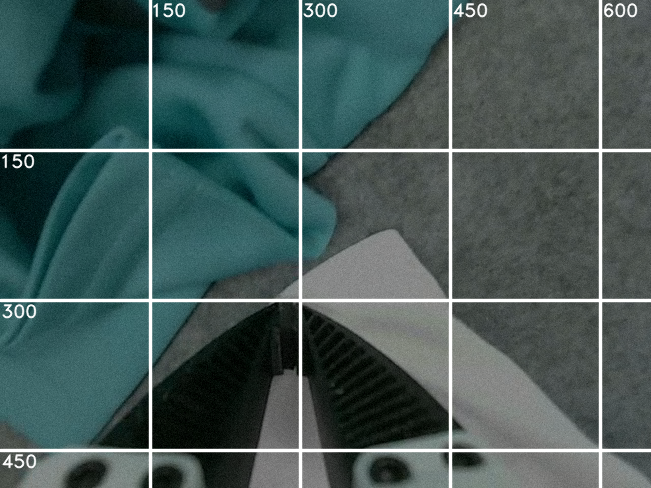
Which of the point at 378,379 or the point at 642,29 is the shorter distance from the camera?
point at 378,379
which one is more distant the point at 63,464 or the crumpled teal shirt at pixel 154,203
crumpled teal shirt at pixel 154,203
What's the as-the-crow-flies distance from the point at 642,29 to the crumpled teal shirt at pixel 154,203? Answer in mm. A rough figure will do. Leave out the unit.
129
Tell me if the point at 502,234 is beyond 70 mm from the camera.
yes
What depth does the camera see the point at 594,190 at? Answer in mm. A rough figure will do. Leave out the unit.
126
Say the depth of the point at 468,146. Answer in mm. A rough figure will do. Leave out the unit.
122
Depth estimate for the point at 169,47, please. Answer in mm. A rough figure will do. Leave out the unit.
94
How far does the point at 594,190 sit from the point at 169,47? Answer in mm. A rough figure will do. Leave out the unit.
113
